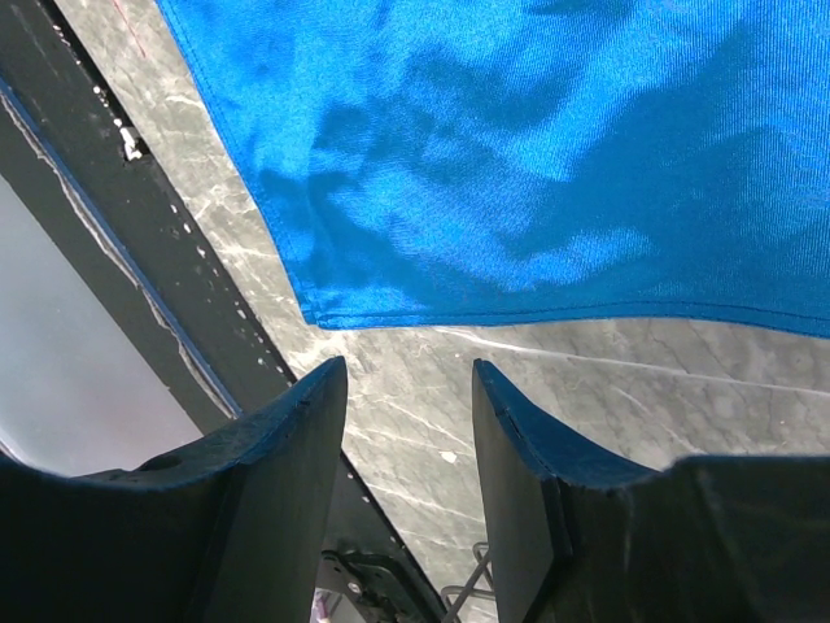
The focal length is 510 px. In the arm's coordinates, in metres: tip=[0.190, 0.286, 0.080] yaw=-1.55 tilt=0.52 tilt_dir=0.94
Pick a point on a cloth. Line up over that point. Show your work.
Cloth: pixel (450, 161)
Where the gripper would land: (481, 274)
Error right in the image ≈ -0.013 m
Error up in the image ≈ 0.042 m
Image right, in the arm's axes = (cos(yaw), sin(yaw)) = (cos(-1.55), sin(-1.55)) = (0.021, -1.000)
Image up, in the arm's axes = (-sin(yaw), cos(yaw)) = (1.000, 0.021)
Move = error right * image right + error up * image up = -0.013 * (0.021, -1.000) + 0.042 * (1.000, 0.021) = (0.042, 0.014) m
Goal = tip + move = (0.190, 0.286) + (0.042, 0.014) = (0.232, 0.300) m
Distance to move = sqrt(0.042^2 + 0.014^2) = 0.044 m
Lined up already (within 0.02 m)? 0.044 >= 0.02, so no
